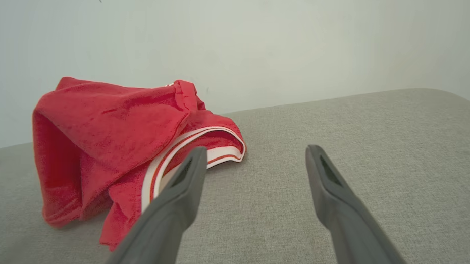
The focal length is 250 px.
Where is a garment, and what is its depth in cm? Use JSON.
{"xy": [117, 133], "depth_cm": 22.9}
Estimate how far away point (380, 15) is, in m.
0.558
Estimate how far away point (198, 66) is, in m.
0.615
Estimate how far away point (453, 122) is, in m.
0.338
